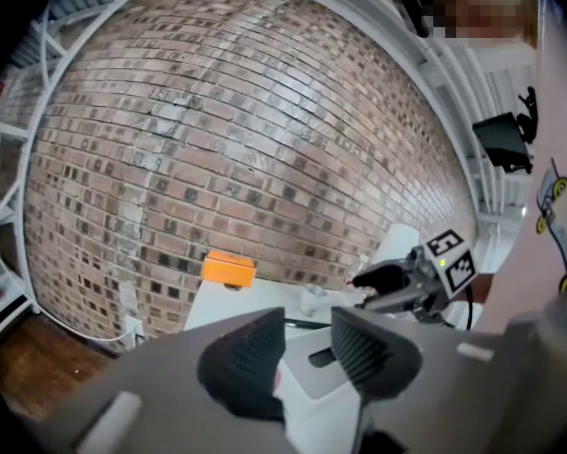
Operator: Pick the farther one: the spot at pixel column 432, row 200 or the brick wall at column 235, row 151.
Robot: The spot at pixel column 432, row 200.
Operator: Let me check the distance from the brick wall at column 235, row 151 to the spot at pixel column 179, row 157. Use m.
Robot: 0.196 meters.
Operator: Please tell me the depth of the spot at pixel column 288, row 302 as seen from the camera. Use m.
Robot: 0.517 meters.
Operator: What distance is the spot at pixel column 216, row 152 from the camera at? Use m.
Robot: 0.479 meters.
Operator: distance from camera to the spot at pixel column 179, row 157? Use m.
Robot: 0.447 meters.
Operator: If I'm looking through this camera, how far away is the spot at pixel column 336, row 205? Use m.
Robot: 0.632 meters.
